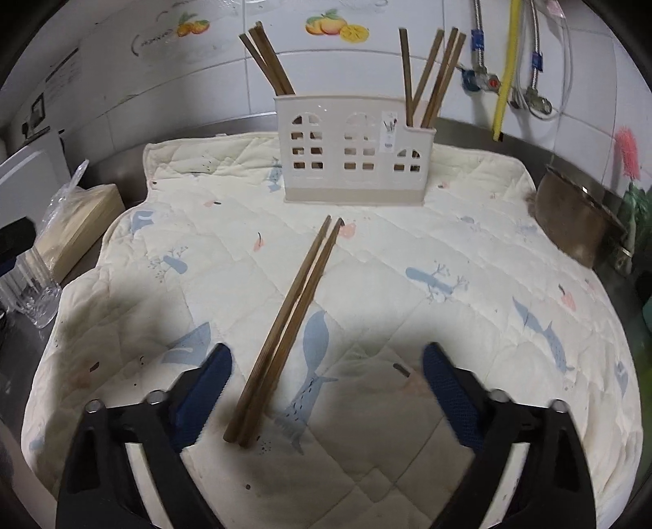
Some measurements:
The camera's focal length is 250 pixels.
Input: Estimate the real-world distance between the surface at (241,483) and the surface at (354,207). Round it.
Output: 30 centimetres
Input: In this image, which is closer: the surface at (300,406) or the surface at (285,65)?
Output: the surface at (300,406)
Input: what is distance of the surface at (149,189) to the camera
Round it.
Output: 37 centimetres
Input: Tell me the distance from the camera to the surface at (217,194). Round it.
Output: 35 centimetres
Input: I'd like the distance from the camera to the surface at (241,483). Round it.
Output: 10 centimetres
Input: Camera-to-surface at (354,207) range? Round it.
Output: 30 centimetres
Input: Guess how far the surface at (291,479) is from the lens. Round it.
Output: 10 centimetres
